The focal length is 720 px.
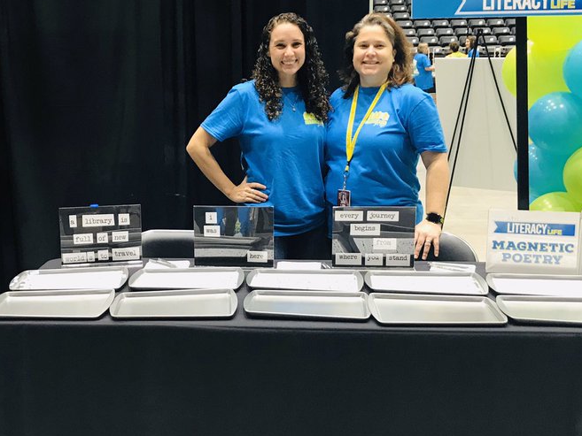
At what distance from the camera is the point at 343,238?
189cm

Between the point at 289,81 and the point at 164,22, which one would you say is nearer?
the point at 289,81

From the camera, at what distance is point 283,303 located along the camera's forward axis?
65.4 inches

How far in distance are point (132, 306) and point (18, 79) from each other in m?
1.73

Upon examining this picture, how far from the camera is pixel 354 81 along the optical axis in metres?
2.22

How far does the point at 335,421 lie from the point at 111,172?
1.81 m

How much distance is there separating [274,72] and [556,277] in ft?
3.28

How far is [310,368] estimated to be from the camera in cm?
159

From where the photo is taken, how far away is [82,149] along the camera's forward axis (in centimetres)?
304

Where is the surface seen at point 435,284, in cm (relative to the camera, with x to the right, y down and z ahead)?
(35, 16, 180)

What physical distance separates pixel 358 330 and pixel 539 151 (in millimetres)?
2630

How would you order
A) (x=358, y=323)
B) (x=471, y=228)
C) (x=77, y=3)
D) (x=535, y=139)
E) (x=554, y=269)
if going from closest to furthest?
(x=358, y=323) < (x=554, y=269) < (x=77, y=3) < (x=535, y=139) < (x=471, y=228)

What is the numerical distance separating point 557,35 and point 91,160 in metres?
2.38

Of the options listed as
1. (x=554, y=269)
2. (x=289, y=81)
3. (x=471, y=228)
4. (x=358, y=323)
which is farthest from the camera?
(x=471, y=228)

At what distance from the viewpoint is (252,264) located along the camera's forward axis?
1955 millimetres

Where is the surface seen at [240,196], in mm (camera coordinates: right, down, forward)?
(-157, -65, 2201)

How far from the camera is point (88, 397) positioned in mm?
1614

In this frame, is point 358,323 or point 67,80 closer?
point 358,323

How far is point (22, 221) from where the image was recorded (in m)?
3.06

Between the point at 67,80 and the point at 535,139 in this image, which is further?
the point at 535,139

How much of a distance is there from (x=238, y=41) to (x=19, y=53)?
931 mm

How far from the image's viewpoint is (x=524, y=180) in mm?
2198

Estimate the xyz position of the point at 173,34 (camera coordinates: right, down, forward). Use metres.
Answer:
(-0.49, -0.77, 2.97)
